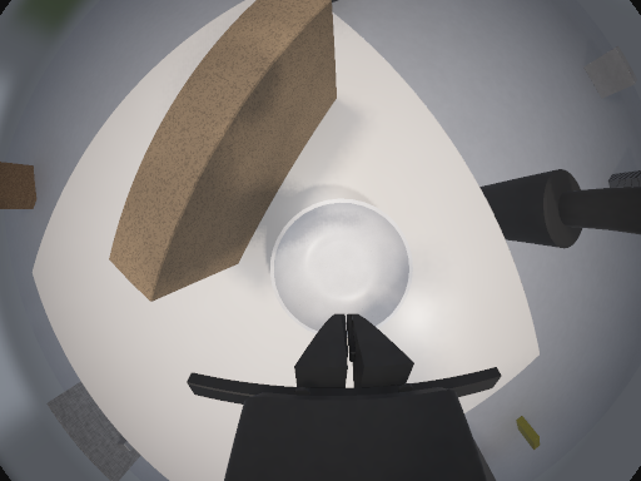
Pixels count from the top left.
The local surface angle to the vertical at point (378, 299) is 44 deg.
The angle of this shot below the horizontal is 84 deg.
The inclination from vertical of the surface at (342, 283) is 90 deg.
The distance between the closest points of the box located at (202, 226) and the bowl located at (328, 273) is 1.1 in.
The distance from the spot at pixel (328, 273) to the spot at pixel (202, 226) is 4.8 in.
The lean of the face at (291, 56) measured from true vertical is 0 deg.
